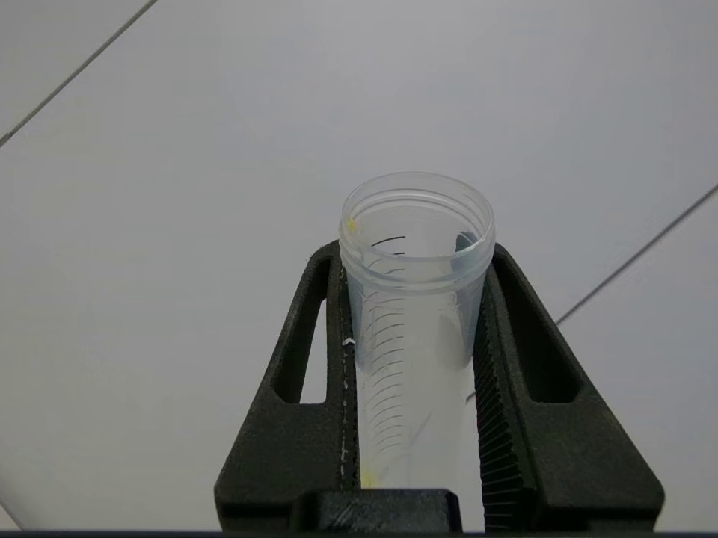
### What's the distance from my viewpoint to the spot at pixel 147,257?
0.392 m.

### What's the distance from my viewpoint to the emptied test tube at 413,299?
0.143 m.

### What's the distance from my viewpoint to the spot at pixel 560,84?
0.364 m.

